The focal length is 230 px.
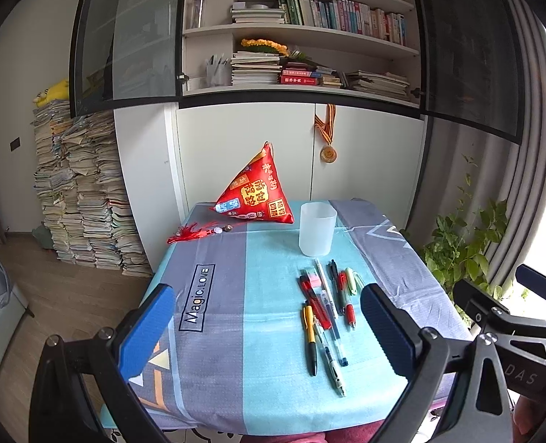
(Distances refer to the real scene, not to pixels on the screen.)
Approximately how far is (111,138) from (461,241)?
1396 mm

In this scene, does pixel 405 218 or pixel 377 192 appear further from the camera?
pixel 405 218

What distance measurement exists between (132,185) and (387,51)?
1.29 metres

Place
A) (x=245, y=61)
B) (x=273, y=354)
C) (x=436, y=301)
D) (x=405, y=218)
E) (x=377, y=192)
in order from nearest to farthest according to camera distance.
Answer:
(x=273, y=354) → (x=436, y=301) → (x=245, y=61) → (x=377, y=192) → (x=405, y=218)

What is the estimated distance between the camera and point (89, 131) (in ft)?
2.32

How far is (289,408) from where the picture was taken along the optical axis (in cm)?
20.0

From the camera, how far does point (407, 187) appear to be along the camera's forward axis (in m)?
0.92

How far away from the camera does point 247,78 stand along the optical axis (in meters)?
0.73

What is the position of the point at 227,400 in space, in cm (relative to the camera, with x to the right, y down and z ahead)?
(-5.5, 22.0, 20.6)

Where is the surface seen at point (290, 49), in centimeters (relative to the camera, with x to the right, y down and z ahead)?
(7.5, -74.1, 75.1)

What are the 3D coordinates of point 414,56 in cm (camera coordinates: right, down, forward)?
(65.1, -75.7, 65.5)

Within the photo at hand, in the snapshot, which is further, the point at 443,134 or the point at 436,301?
the point at 443,134

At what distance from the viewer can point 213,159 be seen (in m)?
0.82

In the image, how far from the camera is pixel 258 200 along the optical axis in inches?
20.98

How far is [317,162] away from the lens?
0.85 metres

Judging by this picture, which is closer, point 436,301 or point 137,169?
point 436,301

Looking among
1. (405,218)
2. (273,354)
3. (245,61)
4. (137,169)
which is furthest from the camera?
(405,218)

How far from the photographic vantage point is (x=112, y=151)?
0.77 meters

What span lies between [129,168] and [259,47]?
0.71 metres

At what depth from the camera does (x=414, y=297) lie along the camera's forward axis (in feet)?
1.12

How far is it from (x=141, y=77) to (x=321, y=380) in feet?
3.03

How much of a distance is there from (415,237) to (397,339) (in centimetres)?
117.1

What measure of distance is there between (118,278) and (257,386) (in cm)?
124.1
